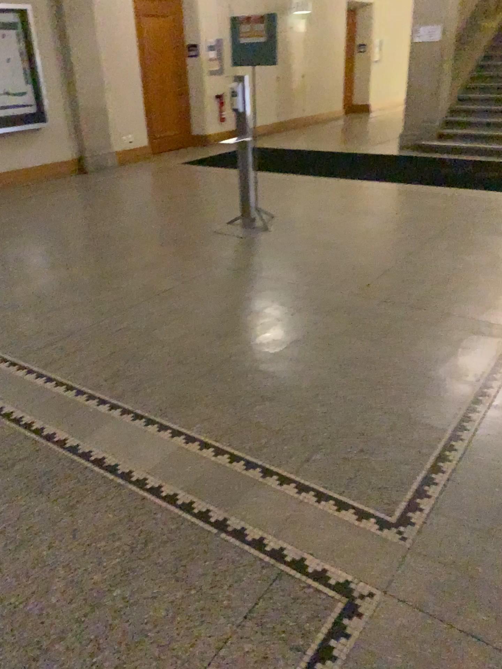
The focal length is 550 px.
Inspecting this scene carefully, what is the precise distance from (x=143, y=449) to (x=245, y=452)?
0.43 meters

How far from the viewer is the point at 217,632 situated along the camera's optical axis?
1.58 meters

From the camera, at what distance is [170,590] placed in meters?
1.70

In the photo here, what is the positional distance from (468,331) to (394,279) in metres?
0.90

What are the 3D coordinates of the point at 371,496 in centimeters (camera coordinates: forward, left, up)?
(204, -45, -62)

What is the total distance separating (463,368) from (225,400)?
4.04 feet

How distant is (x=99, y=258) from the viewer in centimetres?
466

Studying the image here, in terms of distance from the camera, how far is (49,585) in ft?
5.70

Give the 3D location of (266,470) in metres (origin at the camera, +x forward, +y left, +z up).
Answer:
(2.20, -0.07, -0.57)

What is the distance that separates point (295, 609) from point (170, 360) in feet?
5.41

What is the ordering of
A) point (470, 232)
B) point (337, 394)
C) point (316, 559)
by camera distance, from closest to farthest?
point (316, 559)
point (337, 394)
point (470, 232)

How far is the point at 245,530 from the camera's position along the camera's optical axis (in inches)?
75.6

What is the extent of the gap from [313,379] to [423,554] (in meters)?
1.15

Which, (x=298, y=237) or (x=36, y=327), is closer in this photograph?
(x=36, y=327)

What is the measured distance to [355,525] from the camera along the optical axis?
1.91 m

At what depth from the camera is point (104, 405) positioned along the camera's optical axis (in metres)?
2.66

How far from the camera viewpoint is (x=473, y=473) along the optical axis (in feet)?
7.01

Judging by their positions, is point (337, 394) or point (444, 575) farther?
point (337, 394)

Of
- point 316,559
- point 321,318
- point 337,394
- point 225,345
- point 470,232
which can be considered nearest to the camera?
point 316,559

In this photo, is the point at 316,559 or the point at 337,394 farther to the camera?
the point at 337,394

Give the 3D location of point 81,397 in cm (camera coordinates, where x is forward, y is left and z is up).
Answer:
(273, 83, -35)

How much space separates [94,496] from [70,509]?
95 millimetres

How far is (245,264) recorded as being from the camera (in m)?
4.43
